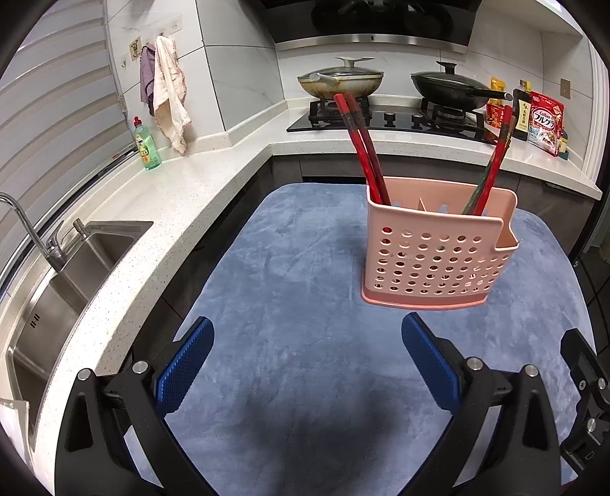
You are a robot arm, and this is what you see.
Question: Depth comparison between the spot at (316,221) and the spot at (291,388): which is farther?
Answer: The spot at (316,221)

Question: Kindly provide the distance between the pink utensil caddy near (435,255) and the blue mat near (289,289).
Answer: 19.4 centimeters

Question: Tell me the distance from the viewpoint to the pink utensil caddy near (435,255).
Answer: 20.9 centimeters

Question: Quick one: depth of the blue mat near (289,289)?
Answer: 32.0 centimeters

